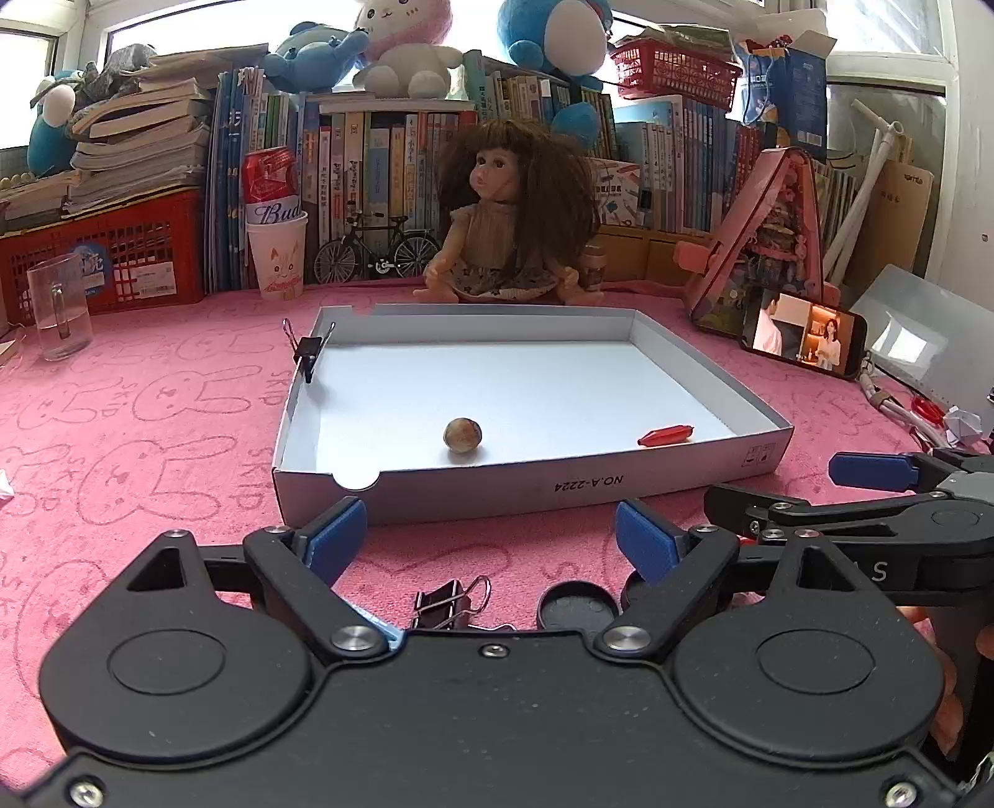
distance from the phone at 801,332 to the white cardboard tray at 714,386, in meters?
Looks like 0.227 m.
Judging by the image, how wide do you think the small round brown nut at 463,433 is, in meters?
Somewhere near 0.021 m.
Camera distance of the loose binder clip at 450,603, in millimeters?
I'd estimate 158 mm.
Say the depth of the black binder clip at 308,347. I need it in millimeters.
292 mm, roughly.
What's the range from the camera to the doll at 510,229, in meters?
Depth: 0.513 m.
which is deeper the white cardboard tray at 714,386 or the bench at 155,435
The white cardboard tray is the more distant one.
